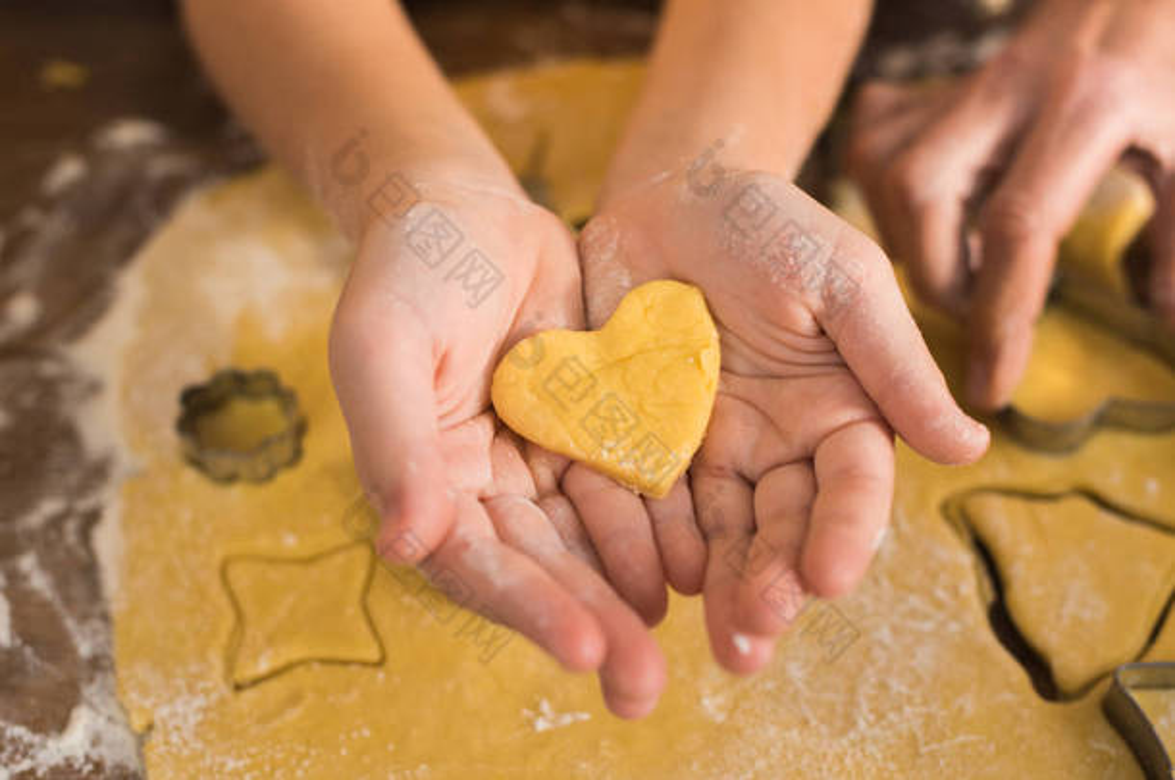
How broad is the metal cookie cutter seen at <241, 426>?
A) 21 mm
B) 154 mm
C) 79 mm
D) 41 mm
D
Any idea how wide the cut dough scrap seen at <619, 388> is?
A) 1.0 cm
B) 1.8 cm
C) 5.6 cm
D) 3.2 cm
C
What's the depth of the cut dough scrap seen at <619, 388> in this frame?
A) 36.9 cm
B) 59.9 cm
A
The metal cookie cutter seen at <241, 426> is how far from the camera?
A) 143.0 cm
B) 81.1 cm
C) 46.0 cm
C
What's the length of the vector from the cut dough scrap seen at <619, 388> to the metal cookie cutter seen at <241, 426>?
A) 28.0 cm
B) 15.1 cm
B
